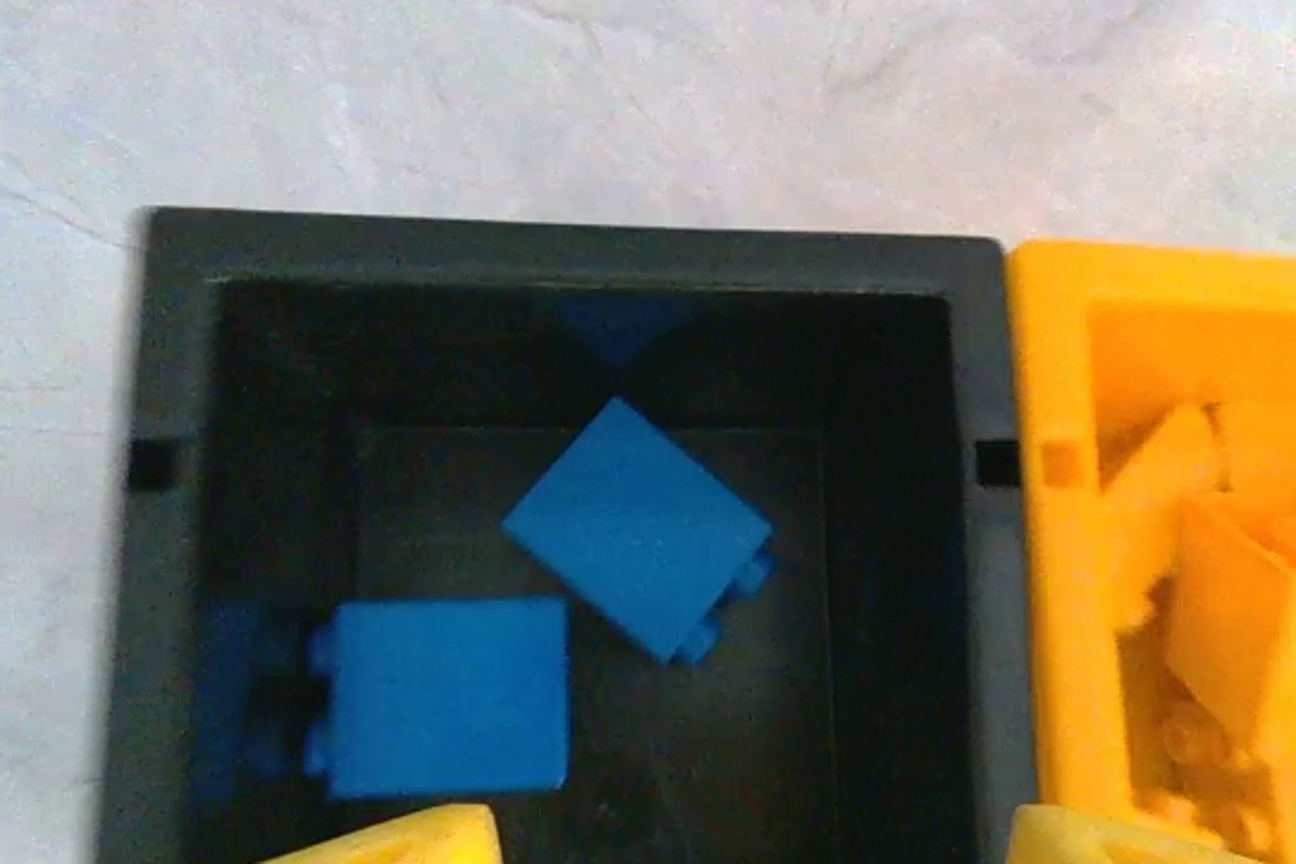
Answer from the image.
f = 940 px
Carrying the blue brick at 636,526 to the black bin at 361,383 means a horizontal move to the left in the frame.
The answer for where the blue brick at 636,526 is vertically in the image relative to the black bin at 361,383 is down.
